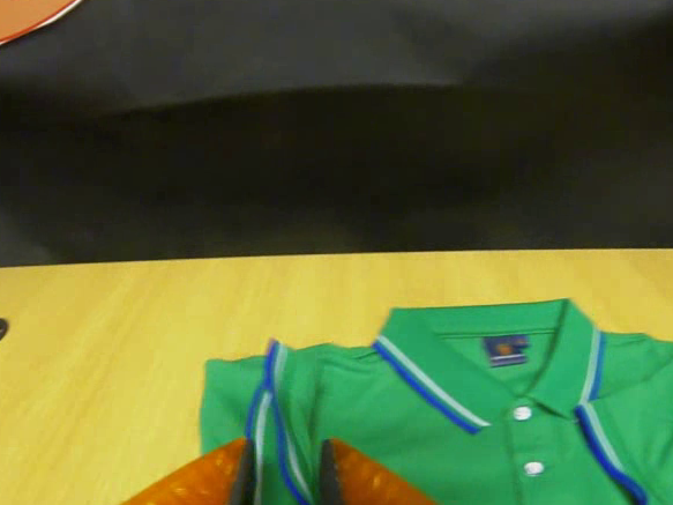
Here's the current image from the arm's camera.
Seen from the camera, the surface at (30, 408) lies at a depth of 170 millimetres.
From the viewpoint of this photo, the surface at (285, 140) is 325 millimetres away.
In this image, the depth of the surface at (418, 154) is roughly 335 millimetres.
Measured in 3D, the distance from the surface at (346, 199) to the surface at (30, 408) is 345 millimetres.
